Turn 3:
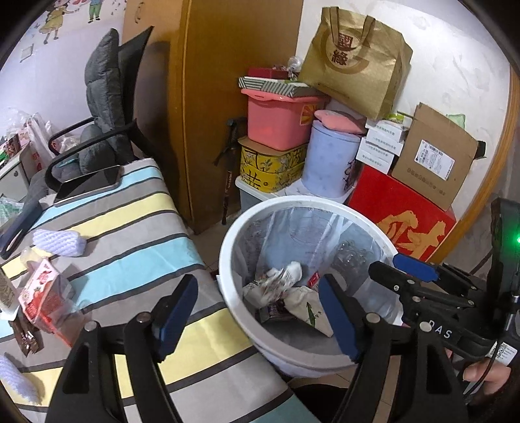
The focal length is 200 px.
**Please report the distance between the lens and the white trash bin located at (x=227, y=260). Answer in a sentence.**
The camera is separated from the white trash bin located at (x=227, y=260) by 7.9 in.

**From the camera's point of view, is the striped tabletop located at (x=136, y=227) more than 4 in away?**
Yes.

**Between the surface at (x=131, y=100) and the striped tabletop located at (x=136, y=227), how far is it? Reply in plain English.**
Straight-line distance, the striped tabletop located at (x=136, y=227) to the surface at (x=131, y=100): 16.0 in.

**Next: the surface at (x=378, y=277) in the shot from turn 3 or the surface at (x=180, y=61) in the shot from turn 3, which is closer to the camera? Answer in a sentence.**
Checking the surface at (x=378, y=277) in the shot from turn 3 against the surface at (x=180, y=61) in the shot from turn 3, the one with less depth is the surface at (x=378, y=277) in the shot from turn 3.

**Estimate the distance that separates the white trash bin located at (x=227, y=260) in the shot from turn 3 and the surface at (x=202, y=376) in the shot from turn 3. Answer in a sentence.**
The estimated distance from the surface at (x=202, y=376) in the shot from turn 3 to the white trash bin located at (x=227, y=260) in the shot from turn 3 is 4.6 in.

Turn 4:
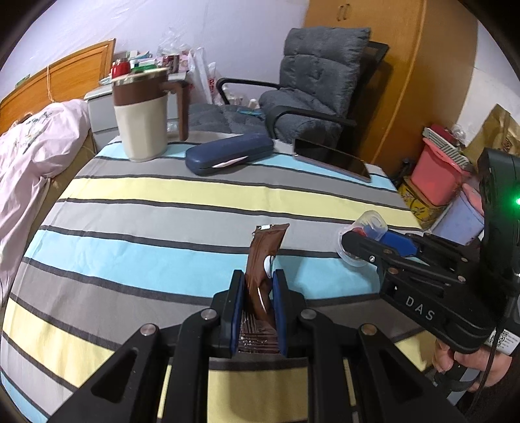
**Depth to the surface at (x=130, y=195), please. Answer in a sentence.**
From the lens, the surface at (x=130, y=195) is about 8.0 in away.

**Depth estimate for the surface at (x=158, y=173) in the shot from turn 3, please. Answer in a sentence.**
The camera is separated from the surface at (x=158, y=173) in the shot from turn 3 by 12.9 in.

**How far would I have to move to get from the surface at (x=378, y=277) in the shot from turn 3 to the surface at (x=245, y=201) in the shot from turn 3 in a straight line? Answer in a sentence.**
A string stretched from the surface at (x=378, y=277) in the shot from turn 3 to the surface at (x=245, y=201) in the shot from turn 3 would measure 28.9 in.

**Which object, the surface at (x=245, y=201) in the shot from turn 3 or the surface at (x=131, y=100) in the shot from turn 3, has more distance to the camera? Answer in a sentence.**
Comparing the surface at (x=245, y=201) in the shot from turn 3 with the surface at (x=131, y=100) in the shot from turn 3, the object at greater depth is the surface at (x=245, y=201) in the shot from turn 3.

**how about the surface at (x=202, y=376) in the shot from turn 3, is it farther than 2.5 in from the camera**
Yes.

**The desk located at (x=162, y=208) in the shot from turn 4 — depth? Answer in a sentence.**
The distance between the lens and the desk located at (x=162, y=208) in the shot from turn 4 is 7.8 in.

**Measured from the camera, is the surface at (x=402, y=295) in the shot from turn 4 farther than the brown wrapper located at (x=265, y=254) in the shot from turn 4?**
No.

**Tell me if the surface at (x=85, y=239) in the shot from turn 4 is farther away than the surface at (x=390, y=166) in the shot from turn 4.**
No.

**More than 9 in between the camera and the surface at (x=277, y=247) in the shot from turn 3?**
Yes.

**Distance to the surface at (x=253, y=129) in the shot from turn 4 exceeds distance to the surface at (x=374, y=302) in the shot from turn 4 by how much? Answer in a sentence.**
The front-to-back separation from the surface at (x=374, y=302) in the shot from turn 4 back to the surface at (x=253, y=129) in the shot from turn 4 is 13.6 in.

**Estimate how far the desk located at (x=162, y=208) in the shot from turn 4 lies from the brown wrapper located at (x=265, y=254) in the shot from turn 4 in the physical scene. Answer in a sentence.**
The distance separating the brown wrapper located at (x=265, y=254) in the shot from turn 4 and the desk located at (x=162, y=208) in the shot from turn 4 is roughly 5.3 in.

